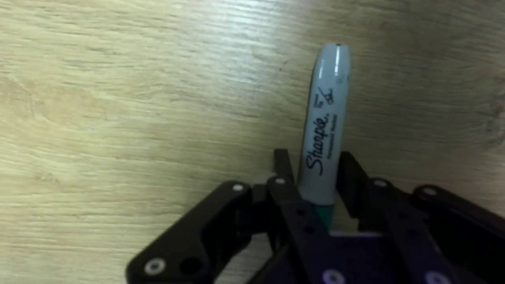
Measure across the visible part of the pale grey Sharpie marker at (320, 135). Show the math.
Physical span ≈ 2.1 cm
Opposite edges: (303, 133), (342, 138)
Apparent span = √((342 - 303)² + (138 - 133)²) = 39 px
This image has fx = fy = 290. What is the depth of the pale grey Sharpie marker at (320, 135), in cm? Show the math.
Distance = focal length · physical span / apparent span = 290 · 2.1 / 39 = 15.6 cm
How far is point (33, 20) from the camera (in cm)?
16.0
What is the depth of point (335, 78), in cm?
14.9
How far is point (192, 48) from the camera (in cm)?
16.5
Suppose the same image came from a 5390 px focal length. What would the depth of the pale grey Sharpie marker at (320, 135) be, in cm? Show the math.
Distance = focal length · physical span / apparent span = 5390 · 2.1 / 39 = 290.2 cm
